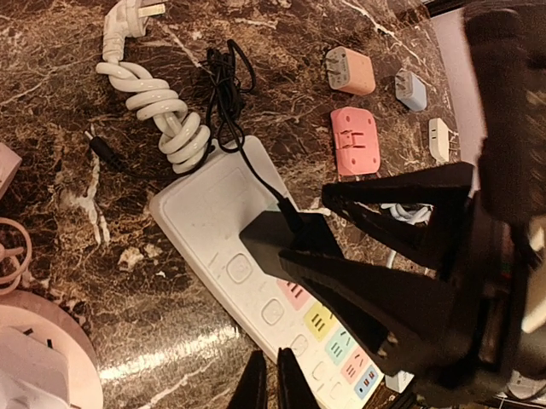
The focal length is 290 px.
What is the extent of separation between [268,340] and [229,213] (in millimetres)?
91

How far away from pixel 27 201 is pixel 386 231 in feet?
0.656

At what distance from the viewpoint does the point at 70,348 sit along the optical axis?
0.114 m

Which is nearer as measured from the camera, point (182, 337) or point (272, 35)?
point (182, 337)

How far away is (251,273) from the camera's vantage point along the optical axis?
17.7cm

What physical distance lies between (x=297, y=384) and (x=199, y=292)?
0.133 meters

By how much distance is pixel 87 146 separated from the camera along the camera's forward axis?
147 millimetres

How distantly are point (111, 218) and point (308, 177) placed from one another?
0.522 ft

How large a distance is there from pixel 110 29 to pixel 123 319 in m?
0.177

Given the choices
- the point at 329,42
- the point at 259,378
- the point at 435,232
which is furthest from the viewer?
the point at 329,42

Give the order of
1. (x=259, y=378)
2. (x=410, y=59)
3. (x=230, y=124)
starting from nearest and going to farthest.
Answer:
(x=259, y=378), (x=230, y=124), (x=410, y=59)

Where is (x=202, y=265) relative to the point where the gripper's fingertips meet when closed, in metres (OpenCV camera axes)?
(-0.037, -0.021, 0.065)

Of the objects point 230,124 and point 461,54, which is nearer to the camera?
point 230,124

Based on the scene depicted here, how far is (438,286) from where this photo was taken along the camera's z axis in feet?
0.264

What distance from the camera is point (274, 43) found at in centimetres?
22.6

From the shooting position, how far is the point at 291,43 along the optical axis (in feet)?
0.779

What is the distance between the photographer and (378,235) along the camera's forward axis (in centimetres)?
15.2

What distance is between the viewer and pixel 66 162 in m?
0.140

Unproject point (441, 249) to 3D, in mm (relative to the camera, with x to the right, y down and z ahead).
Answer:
(91, 23, 132)

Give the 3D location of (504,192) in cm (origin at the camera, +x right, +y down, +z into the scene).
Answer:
(5.5, -0.3, 5.2)

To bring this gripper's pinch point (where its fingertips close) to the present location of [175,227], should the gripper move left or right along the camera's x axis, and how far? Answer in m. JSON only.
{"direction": "left", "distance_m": 0.050}

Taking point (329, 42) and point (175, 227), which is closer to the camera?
point (175, 227)

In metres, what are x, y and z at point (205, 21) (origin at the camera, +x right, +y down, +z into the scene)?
(-0.046, -0.139, 0.188)

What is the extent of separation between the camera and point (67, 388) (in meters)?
0.092

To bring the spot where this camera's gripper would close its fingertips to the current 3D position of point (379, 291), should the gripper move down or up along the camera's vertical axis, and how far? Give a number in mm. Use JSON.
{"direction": "up", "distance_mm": 25}

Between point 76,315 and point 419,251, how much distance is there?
0.656 feet

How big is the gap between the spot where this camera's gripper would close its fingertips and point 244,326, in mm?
97
